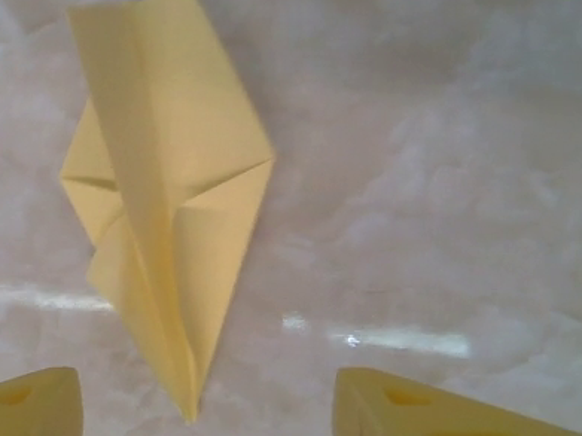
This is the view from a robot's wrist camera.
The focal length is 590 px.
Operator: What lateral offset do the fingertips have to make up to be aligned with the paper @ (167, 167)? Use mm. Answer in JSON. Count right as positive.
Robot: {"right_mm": -18}
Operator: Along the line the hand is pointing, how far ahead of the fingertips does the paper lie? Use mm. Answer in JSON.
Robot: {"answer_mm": 187}
